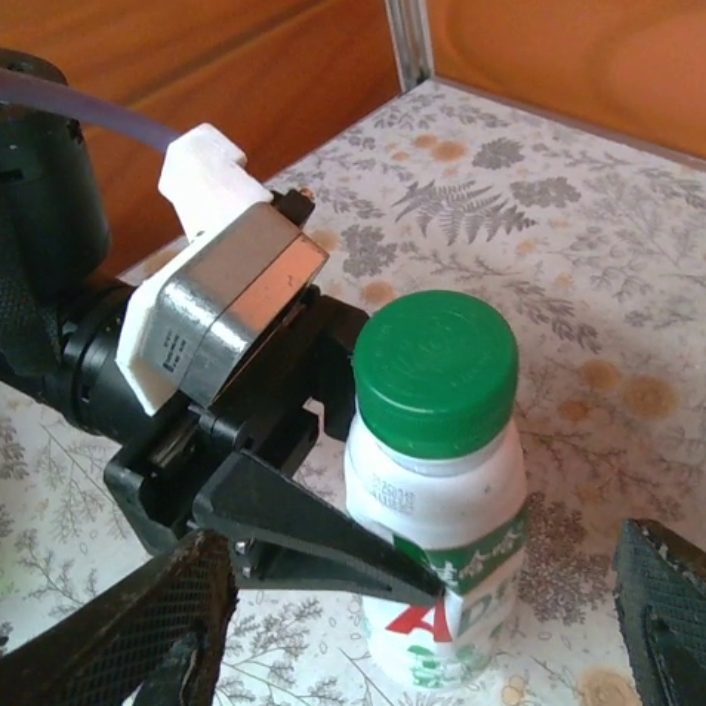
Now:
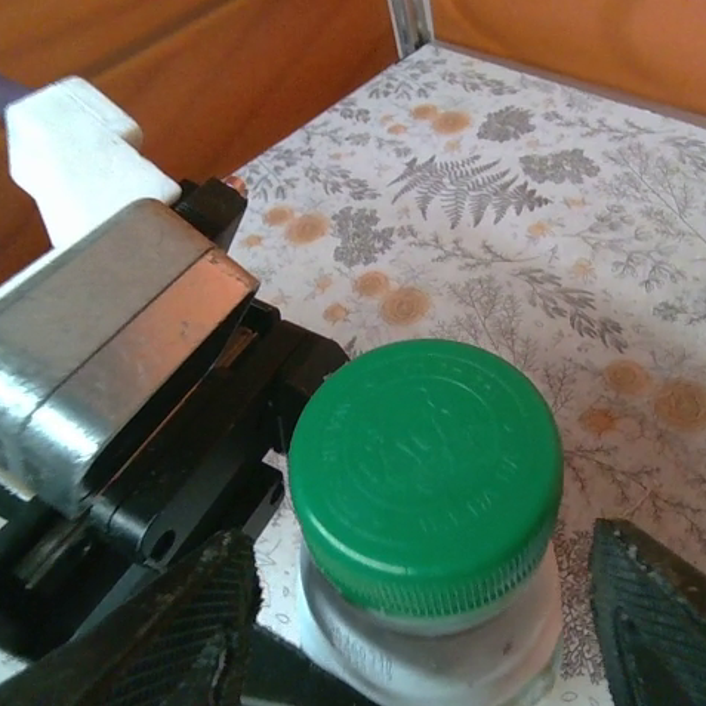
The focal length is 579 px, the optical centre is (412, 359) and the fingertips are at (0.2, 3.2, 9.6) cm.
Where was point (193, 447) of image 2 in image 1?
[269, 384]
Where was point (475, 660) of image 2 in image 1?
[468, 494]
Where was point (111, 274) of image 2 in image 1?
[248, 246]
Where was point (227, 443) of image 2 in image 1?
[287, 381]
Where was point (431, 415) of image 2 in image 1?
[440, 330]
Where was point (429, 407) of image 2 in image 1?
[438, 327]
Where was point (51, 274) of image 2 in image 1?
[217, 244]
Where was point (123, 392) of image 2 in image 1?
[258, 316]
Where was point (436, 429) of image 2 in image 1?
[443, 338]
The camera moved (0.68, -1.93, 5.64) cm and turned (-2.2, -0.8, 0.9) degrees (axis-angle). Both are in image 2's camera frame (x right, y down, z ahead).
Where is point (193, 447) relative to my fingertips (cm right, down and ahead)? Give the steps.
Same point in image 1: (269, 384)
Lens distortion: small
Corrected for the turn = (269, 384) rotated by (2.2, 0.8, -0.9) degrees = (278, 364)
Shift in x = 278 - 193 = 85 px
Pixels from centre = 278 - 412 = -134 px
Depth = (focal length * move right - pixels from centre * move ahead) / shift = (579 * 0.68 - (-134) * 5.64) / 85 = (393.72 - (-755.76)) / 85 = 1149.48 / 85 = 13.5 cm
Right of the camera = (x - centre x) * depth / focal length = (193 - 412) * 13.5 / 579 = -5.1 cm
Down from the camera = (y - centre y) * depth / focal length = (447 - 359) * 13.5 / 579 = 2.1 cm
From the fingertips = (right, down, depth) - fingertips = (-5.1, 2.1, 13.5) - (0.2, 3.2, 9.6) = (-5.3, -1.1, 3.9) cm
Between the fingers? no
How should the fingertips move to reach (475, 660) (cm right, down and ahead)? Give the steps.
Same point in image 1: (468, 494)
Lens distortion: small
Corrected for the turn = (468, 494) rotated by (2.2, 0.8, -0.9) degrees = (478, 470)
Shift in y = 470 - 660 = -190 px
Pixels from centre = 470 - 359 = 111 px
Depth = (focal length * move down - pixels from centre * move ahead) / shift = (579 * (-1.93) - 111 * 5.64) / (-190) = (-1117.47 - 626.04) / (-190) = -1743.51 / (-190) = 9.2 cm
Right of the camera = (x - centre x) * depth / focal length = (475 - 412) * 9.2 / 579 = 1.0 cm
Down from the camera = (y - centre y) * depth / focal length = (660 - 359) * 9.2 / 579 = 4.8 cm
From the fingertips = (right, down, depth) - fingertips = (1.0, 4.8, 9.2) - (0.2, 3.2, 9.6) = (0.8, 1.6, -0.4) cm
Between the fingers? maybe
